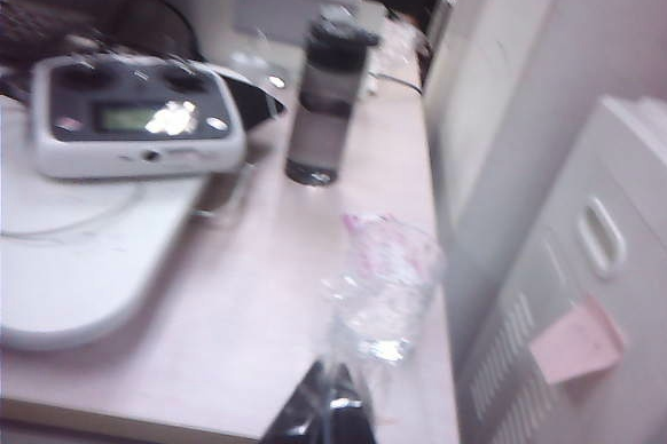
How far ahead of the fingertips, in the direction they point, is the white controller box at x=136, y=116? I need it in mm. Approx. 358 millimeters.
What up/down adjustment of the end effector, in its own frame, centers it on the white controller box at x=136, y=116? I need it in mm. Down by 101 millimeters.
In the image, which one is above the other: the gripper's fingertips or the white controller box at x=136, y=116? The white controller box at x=136, y=116.
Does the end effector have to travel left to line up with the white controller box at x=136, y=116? Yes.
